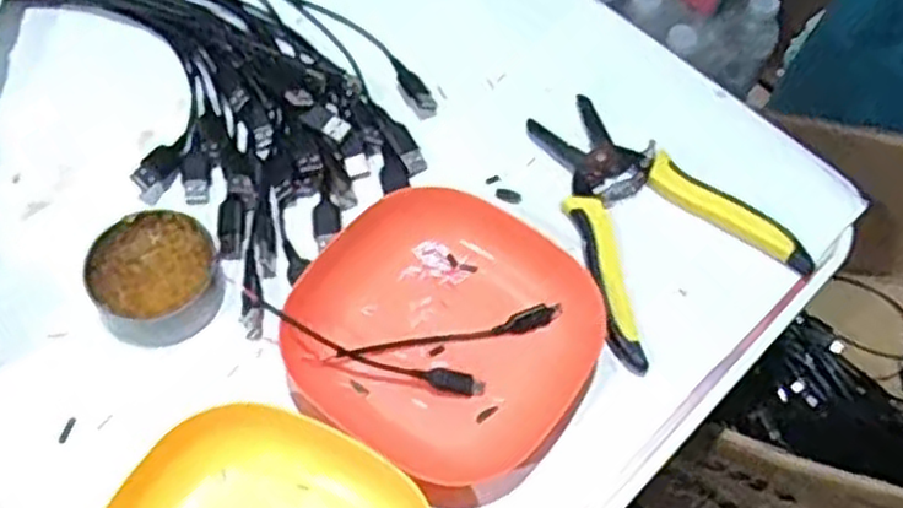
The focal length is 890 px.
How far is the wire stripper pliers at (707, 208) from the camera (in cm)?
49.2
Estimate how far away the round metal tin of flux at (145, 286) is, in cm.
45.1
